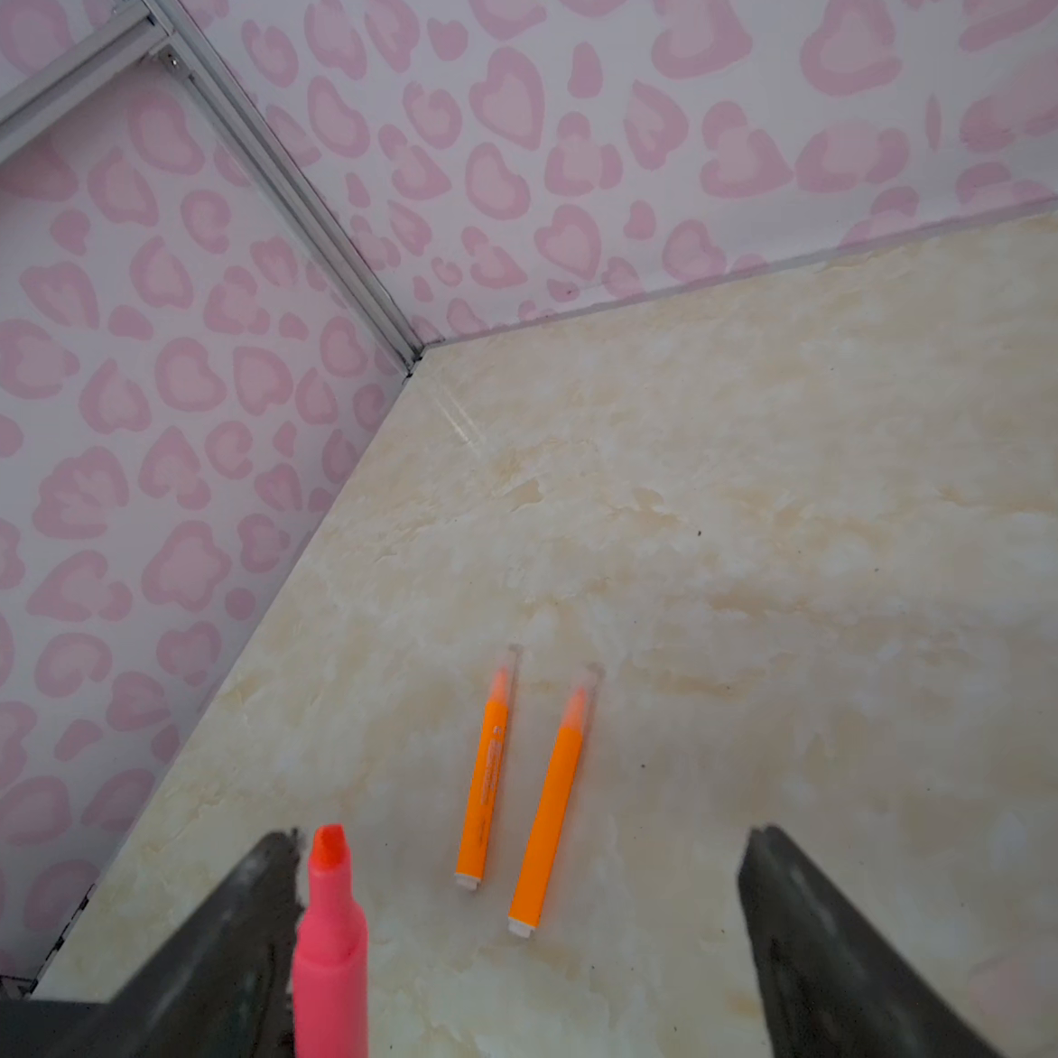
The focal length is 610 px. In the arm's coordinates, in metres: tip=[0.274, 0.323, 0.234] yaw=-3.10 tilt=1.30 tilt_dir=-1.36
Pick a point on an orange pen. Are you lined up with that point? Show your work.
Orange pen: pixel (560, 774)
Spot straight below the gripper: (813, 1037)
Error right in the image ≈ -0.095 m
Error up in the image ≈ 0.113 m
Image right, in the arm's axes = (cos(yaw), sin(yaw)) = (cos(-3.10), sin(-3.10)) = (-0.999, -0.042)
Image up, in the arm's axes = (-sin(yaw), cos(yaw)) = (0.042, -0.999)
Move = error right * image right + error up * image up = -0.095 * (-0.999, -0.042) + 0.113 * (0.042, -0.999) = (0.100, -0.109) m
Goal = tip + move = (0.274, 0.323) + (0.100, -0.109) = (0.374, 0.214) m
Distance to move = sqrt(0.100^2 + (-0.109)^2) = 0.148 m
Lined up (within 0.02 m)? 0.148 >= 0.02, so no
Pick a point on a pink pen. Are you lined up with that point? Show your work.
Pink pen: pixel (337, 947)
Spot straight below the gripper: (813, 1037)
Error right in the image ≈ -0.045 m
Error up in the image ≈ -0.003 m
Image right, in the arm's axes = (cos(yaw), sin(yaw)) = (cos(-3.10), sin(-3.10)) = (-0.999, -0.042)
Image up, in the arm's axes = (-sin(yaw), cos(yaw)) = (0.042, -0.999)
Move = error right * image right + error up * image up = -0.045 * (-0.999, -0.042) + (-0.003) * (0.042, -0.999) = (0.045, 0.005) m
Goal = tip + move = (0.274, 0.323) + (0.045, 0.005) = (0.319, 0.328) m
Distance to move = sqrt(0.045^2 + 0.005^2) = 0.045 m
Lined up (within 0.02 m)? 0.045 >= 0.02, so no
